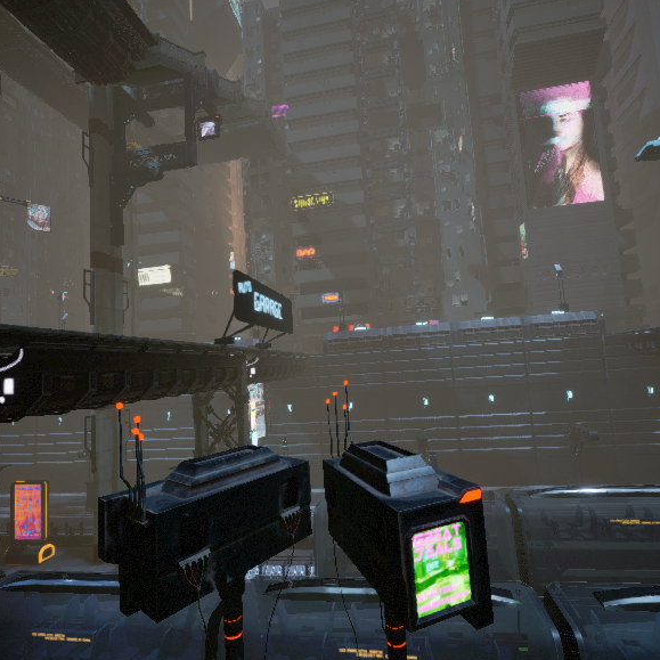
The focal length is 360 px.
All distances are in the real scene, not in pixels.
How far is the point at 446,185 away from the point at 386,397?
28.9 metres

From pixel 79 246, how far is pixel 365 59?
194ft

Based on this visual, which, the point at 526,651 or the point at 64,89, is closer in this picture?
the point at 526,651

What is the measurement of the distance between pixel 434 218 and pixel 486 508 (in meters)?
33.2

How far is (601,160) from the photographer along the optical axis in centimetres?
4060

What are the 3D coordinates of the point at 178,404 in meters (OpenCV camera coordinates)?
(-14.69, 7.23, 35.97)

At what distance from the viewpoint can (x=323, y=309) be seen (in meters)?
44.0

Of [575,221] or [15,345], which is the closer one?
[15,345]

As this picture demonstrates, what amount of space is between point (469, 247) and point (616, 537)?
35989 mm

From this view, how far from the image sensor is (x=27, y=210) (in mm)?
59211

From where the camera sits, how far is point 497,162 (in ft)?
150

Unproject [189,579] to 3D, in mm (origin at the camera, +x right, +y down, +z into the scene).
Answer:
(-1744, 3124, 4582)

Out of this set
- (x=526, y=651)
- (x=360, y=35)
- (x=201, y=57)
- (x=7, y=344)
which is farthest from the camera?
(x=360, y=35)

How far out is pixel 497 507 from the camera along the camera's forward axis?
1557 centimetres

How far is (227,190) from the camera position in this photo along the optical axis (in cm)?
6699

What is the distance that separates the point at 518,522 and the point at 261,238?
1652 inches

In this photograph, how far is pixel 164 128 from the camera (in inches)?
1759

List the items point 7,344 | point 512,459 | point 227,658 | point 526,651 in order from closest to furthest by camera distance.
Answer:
point 227,658, point 7,344, point 526,651, point 512,459

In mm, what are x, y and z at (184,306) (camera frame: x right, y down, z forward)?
(-19708, -3232, 50333)

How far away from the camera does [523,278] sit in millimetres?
43486

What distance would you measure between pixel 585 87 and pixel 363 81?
26.8 metres

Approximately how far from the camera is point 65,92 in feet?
130

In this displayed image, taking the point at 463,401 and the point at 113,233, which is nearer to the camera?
the point at 113,233
